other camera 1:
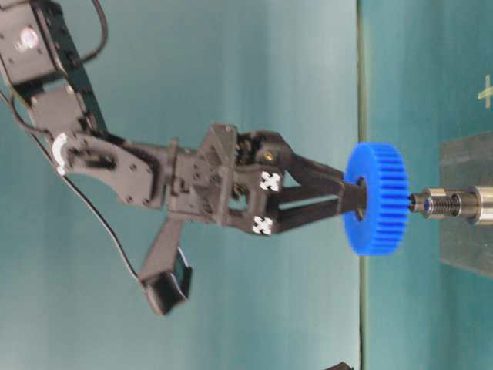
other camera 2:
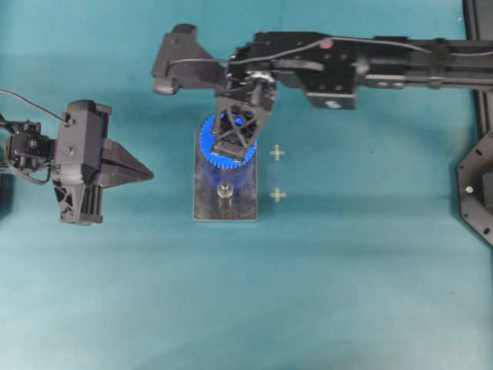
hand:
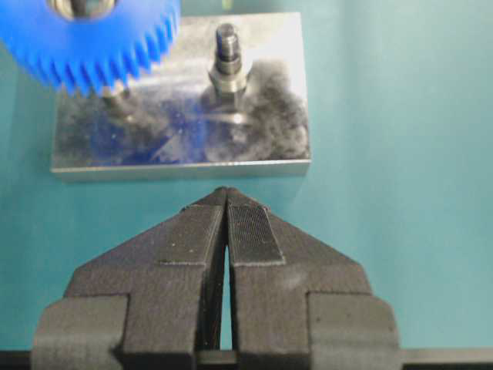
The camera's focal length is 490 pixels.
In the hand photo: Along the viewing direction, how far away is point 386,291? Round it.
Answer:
27 centimetres, roughly.
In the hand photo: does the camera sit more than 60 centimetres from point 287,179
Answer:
No
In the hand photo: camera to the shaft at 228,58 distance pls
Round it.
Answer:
About 25 centimetres from the camera.
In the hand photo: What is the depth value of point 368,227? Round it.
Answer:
29 centimetres or so.
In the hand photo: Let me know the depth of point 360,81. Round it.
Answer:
Roughly 32 centimetres.
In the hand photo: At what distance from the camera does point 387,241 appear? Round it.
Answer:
The depth is 28 centimetres.
